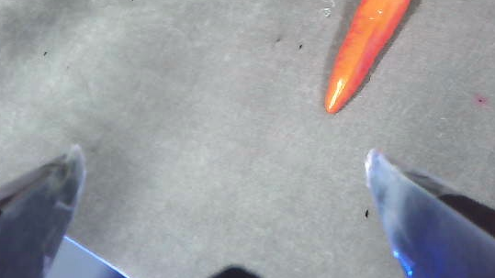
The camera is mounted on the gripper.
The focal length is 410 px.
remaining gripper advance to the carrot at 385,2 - 0.250 m
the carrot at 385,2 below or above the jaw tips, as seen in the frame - Above
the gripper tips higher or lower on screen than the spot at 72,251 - Higher
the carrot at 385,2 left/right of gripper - Right
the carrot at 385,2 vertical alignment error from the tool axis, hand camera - Up by 0.005 m
